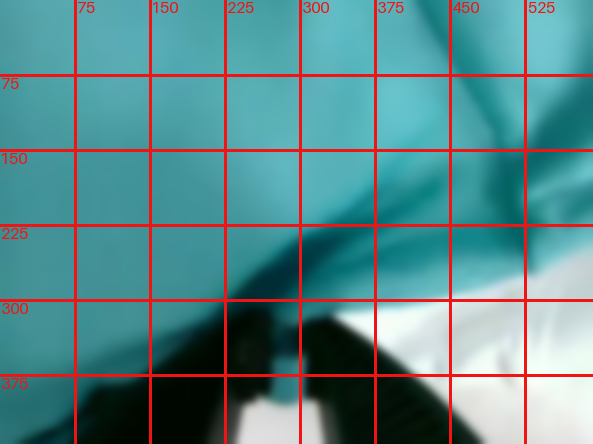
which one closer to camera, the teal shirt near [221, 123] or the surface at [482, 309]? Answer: teal shirt near [221, 123]
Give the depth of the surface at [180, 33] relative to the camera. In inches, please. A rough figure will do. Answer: 4
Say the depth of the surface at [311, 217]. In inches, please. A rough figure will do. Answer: 5
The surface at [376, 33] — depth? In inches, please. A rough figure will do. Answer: 5
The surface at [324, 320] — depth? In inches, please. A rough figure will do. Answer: 5
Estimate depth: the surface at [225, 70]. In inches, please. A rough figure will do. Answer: 5
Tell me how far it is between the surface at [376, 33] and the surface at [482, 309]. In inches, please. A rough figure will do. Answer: 4
